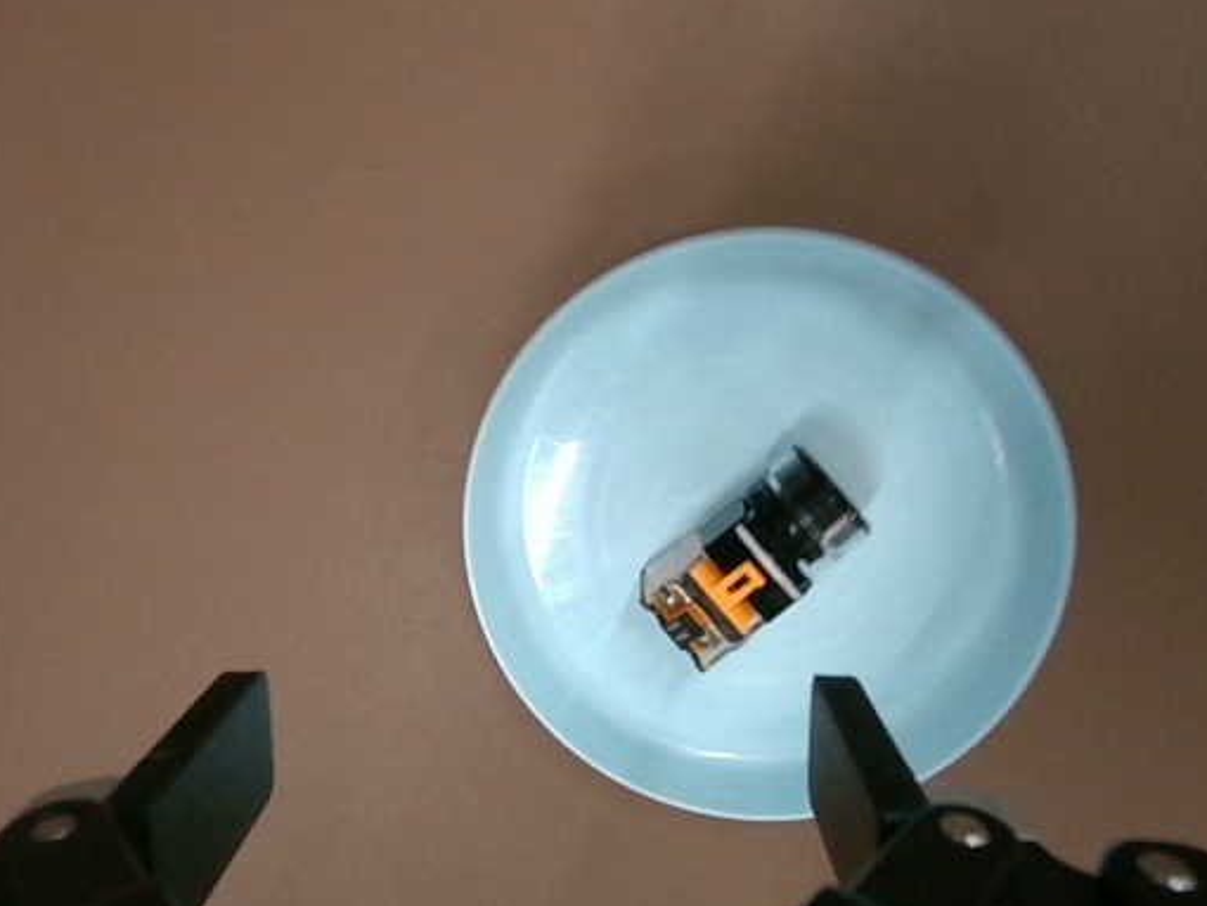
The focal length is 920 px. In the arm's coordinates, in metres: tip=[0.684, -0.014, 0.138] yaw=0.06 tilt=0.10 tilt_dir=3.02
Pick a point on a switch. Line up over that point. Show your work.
Switch: pixel (758, 573)
Spot straight below the gripper: (609, 543)
Error right in the image ~ 0.045 m
Error up in the image ~ -0.002 m
Image right, in the arm's axes = (cos(yaw), sin(yaw)) = (cos(0.06), sin(0.06)) = (0.998, 0.060)
Image up, in the arm's axes = (-sin(yaw), cos(yaw)) = (-0.060, 0.998)
Move = error right * image right + error up * image up = 0.045 * (0.998, 0.060) + (-0.002) * (-0.060, 0.998) = (0.045, 0.001) m
Target = tip + move = (0.684, -0.014) + (0.045, 0.001) = (0.729, -0.013) m
Distance to move = sqrt(0.045**2 + 0.001**2) = 0.045 m
Lined up before the move (within 0.02 m)? 0.045 >= 0.02, so no
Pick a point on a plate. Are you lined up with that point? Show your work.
Plate: pixel (900, 370)
Spot straight below the gripper: (609, 543)
Error right in the image ~ 0.090 m
Error up in the image ~ 0.055 m
Image right, in the arm's axes = (cos(yaw), sin(yaw)) = (cos(0.06), sin(0.06)) = (0.998, 0.060)
Image up, in the arm's axes = (-sin(yaw), cos(yaw)) = (-0.060, 0.998)
Move = error right * image right + error up * image up = 0.090 * (0.998, 0.060) + 0.055 * (-0.060, 0.998) = (0.087, 0.060) m
Target = tip + move = (0.684, -0.014) + (0.087, 0.060) = (0.771, 0.046) m
Distance to move = sqrt(0.087**2 + 0.060**2) = 0.106 m
Lined up (within 0.02 m)? 0.106 >= 0.02, so no
